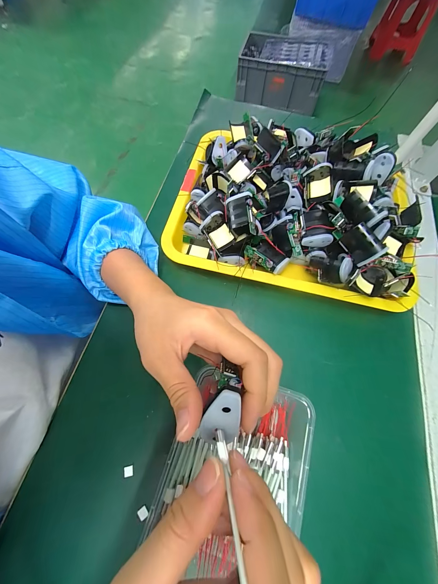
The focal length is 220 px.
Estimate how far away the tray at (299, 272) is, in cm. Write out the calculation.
Opposite edges: (164, 225), (419, 285)
Real size: about 34.5 cm
Size in the image = sqrt((419 - 164)^2 + (285 - 225)^2) = 262 px
Depth = focal length * real size / size in the image = 220 * 34.5 / 262 = 29.0 cm
